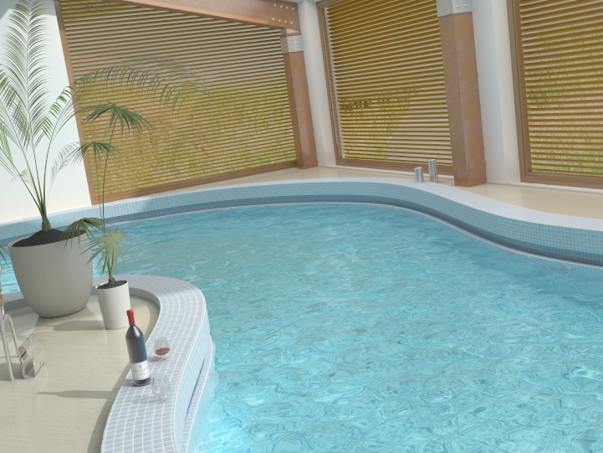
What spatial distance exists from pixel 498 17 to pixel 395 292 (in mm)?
4398

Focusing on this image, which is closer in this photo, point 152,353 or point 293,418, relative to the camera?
point 293,418

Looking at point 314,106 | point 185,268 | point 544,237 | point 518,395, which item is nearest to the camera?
point 518,395

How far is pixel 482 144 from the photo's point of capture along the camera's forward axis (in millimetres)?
9712

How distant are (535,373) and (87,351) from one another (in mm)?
2972

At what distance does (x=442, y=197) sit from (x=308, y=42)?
19.3 feet

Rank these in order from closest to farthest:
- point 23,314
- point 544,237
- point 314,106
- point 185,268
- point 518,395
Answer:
point 518,395, point 23,314, point 544,237, point 185,268, point 314,106

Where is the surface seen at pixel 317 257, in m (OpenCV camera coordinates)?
(0.17, 0.34, 8.10)

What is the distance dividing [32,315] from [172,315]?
5.21 feet

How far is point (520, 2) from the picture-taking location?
9.28 metres

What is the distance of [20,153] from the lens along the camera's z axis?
12274 millimetres

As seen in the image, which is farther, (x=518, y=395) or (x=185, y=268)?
(x=185, y=268)

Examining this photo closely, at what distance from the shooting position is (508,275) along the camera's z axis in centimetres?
651

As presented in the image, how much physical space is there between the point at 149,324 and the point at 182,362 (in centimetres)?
122

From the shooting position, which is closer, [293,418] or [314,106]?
[293,418]

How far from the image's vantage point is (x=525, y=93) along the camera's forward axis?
30.4 ft

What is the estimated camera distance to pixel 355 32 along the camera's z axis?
13.0 m

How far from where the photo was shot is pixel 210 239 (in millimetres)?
9876

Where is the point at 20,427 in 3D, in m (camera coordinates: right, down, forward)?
(-1.54, 1.10, 4.01)

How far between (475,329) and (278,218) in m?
5.70

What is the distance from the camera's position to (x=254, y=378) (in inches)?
195

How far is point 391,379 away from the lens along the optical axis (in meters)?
4.65

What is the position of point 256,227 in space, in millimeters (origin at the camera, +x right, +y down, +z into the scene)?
(-632, 12, 10333)
